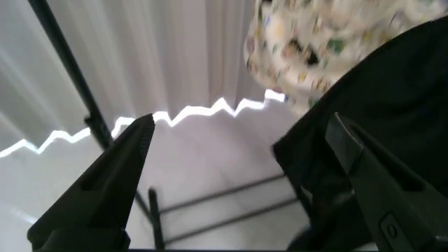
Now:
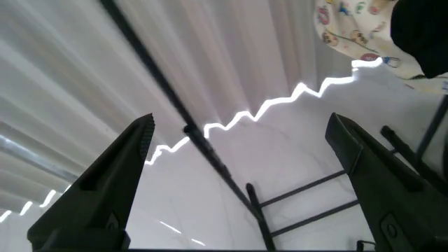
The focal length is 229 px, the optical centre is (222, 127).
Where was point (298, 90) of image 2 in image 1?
[217, 105]
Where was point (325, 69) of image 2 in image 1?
[244, 90]
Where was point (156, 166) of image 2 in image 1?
[44, 156]
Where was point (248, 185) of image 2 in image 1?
[150, 189]
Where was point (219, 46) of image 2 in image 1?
[150, 43]
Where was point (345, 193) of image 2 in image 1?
[238, 208]
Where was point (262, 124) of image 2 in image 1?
[177, 132]
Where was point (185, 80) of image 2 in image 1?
[105, 67]
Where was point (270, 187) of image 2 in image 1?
[173, 195]
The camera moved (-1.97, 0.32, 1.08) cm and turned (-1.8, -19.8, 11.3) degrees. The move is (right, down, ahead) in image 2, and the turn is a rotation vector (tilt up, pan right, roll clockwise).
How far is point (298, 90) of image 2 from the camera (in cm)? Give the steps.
Match in image 1: (217, 105)
Lens distortion: small
Corrected for the turn = (217, 105) rotated by (1.8, 19.8, -11.3) degrees = (293, 90)
Shift in x = 293 - 298 = -5 px, too small to triangulate
Depth ≈ 141.5 cm
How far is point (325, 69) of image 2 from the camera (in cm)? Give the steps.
Match in image 1: (244, 90)
Lens distortion: small
Corrected for the turn = (244, 90) rotated by (1.8, 19.8, -11.3) degrees = (320, 66)
Shift in x = 320 - 325 = -5 px, too small to triangulate
Depth ≈ 136.7 cm
